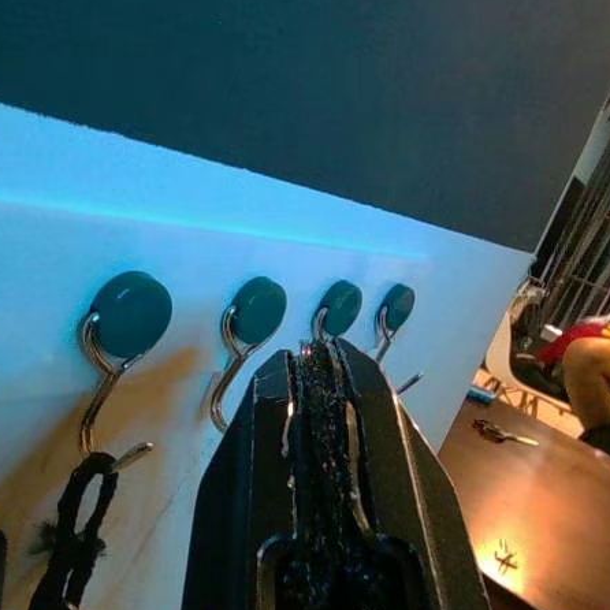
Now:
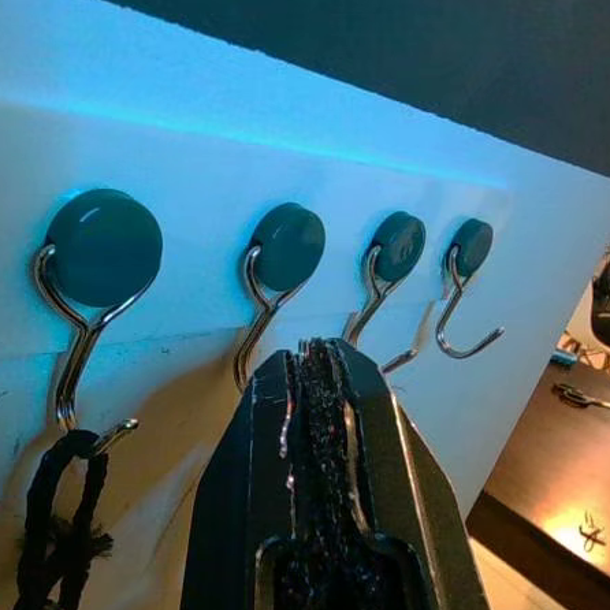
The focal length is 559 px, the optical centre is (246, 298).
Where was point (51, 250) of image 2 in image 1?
[95, 317]
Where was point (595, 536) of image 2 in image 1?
[508, 561]
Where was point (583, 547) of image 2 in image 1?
[497, 571]
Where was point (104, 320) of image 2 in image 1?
[124, 367]
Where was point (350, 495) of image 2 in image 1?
on the gripper
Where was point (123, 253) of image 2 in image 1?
[145, 319]
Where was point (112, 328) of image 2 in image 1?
[127, 373]
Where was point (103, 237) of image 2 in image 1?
[132, 307]
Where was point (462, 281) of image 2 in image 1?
[391, 333]
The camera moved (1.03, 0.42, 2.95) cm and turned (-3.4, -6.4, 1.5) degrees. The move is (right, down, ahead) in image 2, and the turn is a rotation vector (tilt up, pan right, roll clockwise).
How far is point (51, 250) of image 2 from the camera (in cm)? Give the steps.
Same point in image 1: (95, 317)
Lens distortion: small
Corrected for the turn = (95, 317) rotated by (3.4, 6.4, -1.5) degrees = (160, 287)
Parallax in x = 160 - 51 = 109 px
Pixels from centre = 160 - 246 = -86 px
Depth = (focal length * move right - pixels from centre * move ahead) / parallax = (559 * 1.03 - (-86) * 2.95) / 109 = (575.77 - (-253.7)) / 109 = 829.47 / 109 = 7.6 cm
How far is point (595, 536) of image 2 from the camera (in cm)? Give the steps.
Same point in image 1: (508, 561)
Lens distortion: small
Corrected for the turn = (508, 561) rotated by (3.4, 6.4, -1.5) degrees = (587, 528)
Parallax in x = 587 - 595 = -8 px, too small to triangulate
Depth by eye ≈ 58.7 cm
